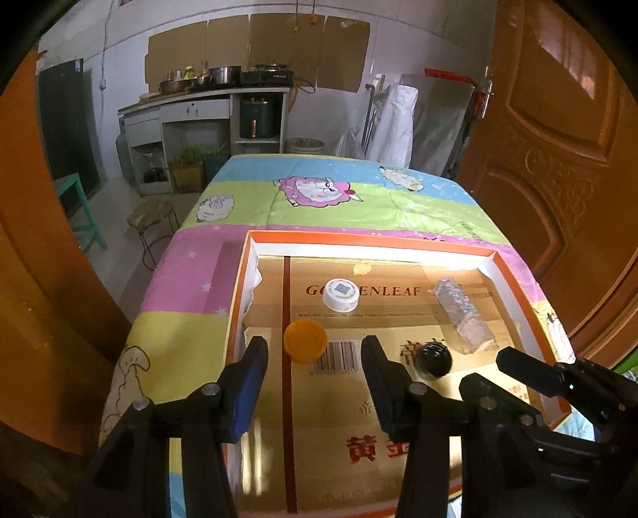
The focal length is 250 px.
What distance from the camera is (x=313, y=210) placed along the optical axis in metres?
0.318

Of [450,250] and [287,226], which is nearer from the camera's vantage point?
[450,250]

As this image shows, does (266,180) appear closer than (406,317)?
No

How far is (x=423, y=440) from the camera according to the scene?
53 mm

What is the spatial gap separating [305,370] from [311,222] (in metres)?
0.190

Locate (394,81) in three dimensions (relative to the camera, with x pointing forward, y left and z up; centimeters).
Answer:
(141.2, -62.5, 157.5)

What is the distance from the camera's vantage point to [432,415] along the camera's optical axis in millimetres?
62

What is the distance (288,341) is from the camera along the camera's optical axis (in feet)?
0.540

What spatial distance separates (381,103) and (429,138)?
370mm

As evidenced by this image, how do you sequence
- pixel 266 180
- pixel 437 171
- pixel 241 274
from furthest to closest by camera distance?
pixel 437 171, pixel 266 180, pixel 241 274

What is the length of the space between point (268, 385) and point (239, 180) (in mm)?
330

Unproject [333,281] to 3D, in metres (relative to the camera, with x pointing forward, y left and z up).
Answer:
(0.211, -0.015, -0.003)

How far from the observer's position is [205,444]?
5.1 centimetres

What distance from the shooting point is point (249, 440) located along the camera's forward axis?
0.418 ft

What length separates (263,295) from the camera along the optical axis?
20.7 centimetres

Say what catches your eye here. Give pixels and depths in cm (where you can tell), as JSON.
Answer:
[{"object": "shallow orange-rimmed tray", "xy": [358, 240], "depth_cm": 23.5}, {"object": "brown wooden door", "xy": [558, 159]}, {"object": "black cap", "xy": [434, 360], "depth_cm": 16.4}, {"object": "bright cartoon quilt", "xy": [319, 191], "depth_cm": 35.8}, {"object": "round stool", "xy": [151, 215], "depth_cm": 91.4}, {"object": "white cap", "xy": [340, 294], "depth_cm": 20.0}]

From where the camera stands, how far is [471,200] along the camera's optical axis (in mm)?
450

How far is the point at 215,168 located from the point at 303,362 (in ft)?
5.642
